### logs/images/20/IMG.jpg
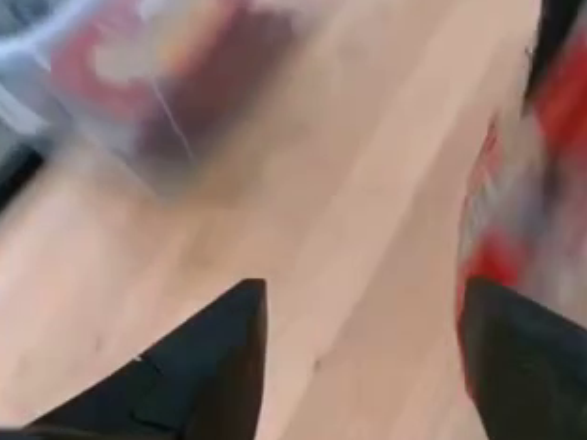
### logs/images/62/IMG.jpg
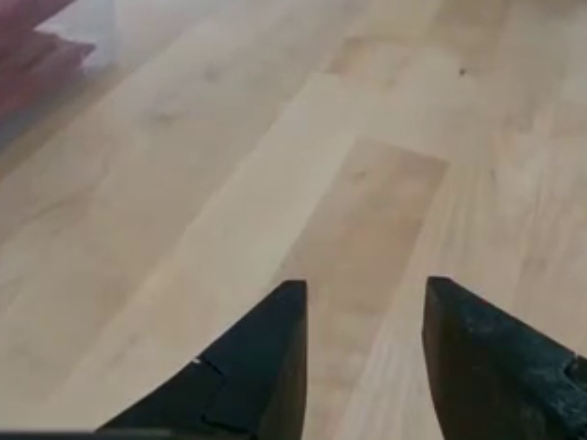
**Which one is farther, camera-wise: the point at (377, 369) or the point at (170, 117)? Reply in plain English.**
Probably the point at (170, 117).

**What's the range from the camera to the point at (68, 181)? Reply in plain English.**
Somewhere near 0.293 meters.

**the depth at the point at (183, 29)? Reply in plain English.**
Estimated at 0.406 meters.

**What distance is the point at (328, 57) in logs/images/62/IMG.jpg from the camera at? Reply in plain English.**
0.386 meters from the camera.

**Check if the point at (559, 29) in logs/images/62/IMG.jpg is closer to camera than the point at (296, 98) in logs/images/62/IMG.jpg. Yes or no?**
No.

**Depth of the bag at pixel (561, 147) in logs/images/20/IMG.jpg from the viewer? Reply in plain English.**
About 0.184 meters from the camera.

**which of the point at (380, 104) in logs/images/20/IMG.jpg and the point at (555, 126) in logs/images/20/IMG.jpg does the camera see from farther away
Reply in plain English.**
The point at (380, 104) in logs/images/20/IMG.jpg is more distant.

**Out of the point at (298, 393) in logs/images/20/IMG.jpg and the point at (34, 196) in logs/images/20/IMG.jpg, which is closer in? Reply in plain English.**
Should be the point at (298, 393) in logs/images/20/IMG.jpg.

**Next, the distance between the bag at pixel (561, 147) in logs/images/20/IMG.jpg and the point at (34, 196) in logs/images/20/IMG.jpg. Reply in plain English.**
Around 0.410 meters, point to point.

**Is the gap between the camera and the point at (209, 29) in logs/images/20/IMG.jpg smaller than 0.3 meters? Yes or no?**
No.

